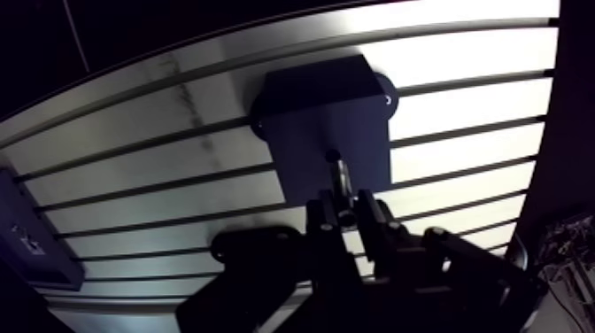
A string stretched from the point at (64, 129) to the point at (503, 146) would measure 43.1 cm.
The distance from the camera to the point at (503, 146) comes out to 28.6 cm.
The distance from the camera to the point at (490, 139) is 28.2 cm.
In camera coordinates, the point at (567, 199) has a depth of 163.4 cm.
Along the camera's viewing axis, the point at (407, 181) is 32.0 cm out.
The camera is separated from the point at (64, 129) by 27.7 cm.
